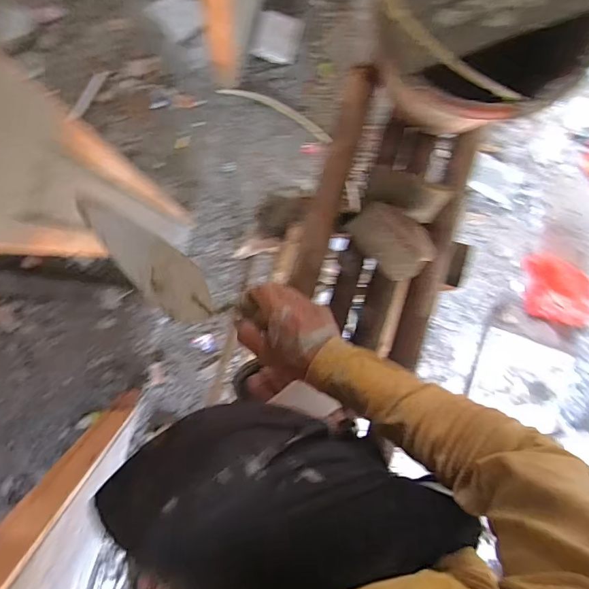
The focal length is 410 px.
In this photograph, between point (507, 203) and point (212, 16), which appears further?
point (507, 203)

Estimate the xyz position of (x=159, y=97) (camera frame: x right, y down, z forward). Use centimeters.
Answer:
(-72.0, -106.2, 220.9)

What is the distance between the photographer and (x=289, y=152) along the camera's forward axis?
7.308ft

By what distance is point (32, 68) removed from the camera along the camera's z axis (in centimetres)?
212.7

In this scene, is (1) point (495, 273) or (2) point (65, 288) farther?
(1) point (495, 273)

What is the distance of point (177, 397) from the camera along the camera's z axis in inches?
90.93

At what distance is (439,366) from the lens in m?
2.425

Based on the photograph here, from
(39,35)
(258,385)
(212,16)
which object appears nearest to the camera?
(258,385)

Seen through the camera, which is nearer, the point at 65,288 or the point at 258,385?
the point at 258,385

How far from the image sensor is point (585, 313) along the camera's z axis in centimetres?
238.4

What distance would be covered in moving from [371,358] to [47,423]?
231.0cm

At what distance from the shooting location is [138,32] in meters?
2.270

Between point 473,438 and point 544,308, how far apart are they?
248.3 centimetres

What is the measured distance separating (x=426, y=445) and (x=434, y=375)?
7.344ft

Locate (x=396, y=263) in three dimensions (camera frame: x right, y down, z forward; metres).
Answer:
(0.153, -0.046, 0.599)

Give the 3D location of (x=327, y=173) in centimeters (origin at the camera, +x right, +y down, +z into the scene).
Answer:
(5.5, -19.7, 65.3)

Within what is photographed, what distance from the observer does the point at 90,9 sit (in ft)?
7.237

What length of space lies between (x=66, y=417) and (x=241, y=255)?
3.937ft

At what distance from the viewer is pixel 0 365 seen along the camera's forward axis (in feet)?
7.223

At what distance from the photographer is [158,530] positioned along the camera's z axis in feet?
0.889

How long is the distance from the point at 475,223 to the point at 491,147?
480mm

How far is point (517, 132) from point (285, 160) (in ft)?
4.573

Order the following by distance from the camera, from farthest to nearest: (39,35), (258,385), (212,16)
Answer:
(39,35) > (212,16) > (258,385)
